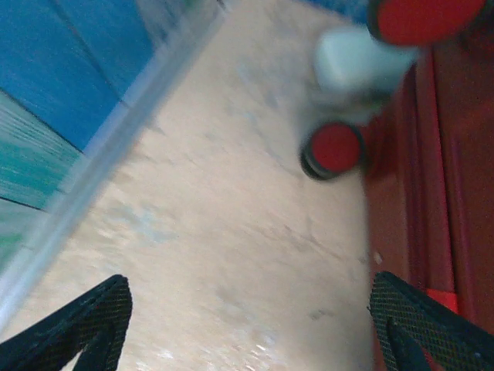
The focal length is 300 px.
Q1. Could a parallel gripper set to 0.05 m close around the red wheel? Return a boolean.
A1. False

Q2. Which of the shell or the red wheel is the shorter distance from the camera?
A2. The shell.

